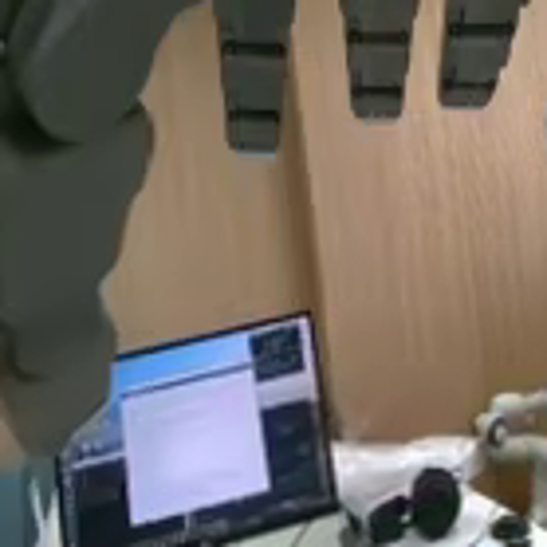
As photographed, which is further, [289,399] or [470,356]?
[470,356]

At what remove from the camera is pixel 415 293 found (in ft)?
8.926

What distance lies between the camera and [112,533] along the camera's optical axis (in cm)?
108.5

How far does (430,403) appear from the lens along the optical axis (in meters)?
2.673

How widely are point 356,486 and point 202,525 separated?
1.072ft

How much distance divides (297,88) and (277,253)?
633 millimetres

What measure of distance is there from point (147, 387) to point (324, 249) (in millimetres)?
1635

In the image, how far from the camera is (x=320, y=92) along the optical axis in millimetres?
2715

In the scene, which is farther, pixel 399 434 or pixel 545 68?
pixel 545 68

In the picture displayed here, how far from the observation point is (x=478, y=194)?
2853mm

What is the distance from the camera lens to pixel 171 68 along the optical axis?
2789 mm

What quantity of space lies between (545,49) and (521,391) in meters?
1.520

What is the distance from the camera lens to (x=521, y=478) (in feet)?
9.204

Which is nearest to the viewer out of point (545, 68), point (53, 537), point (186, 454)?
point (186, 454)

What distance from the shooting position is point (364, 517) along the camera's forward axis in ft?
3.799

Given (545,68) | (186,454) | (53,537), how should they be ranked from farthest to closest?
1. (545,68)
2. (53,537)
3. (186,454)

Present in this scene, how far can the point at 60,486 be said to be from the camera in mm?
1105

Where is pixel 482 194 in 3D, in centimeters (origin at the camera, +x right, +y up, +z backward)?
(114.6, 32.8, -286.1)

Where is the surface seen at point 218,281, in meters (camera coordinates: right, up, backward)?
(-0.266, -0.031, -2.745)

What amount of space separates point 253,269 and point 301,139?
54.7 centimetres

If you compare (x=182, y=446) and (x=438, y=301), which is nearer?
(x=182, y=446)

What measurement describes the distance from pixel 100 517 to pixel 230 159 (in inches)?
74.24

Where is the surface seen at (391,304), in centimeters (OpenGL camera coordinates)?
(60.1, -12.1, -269.1)
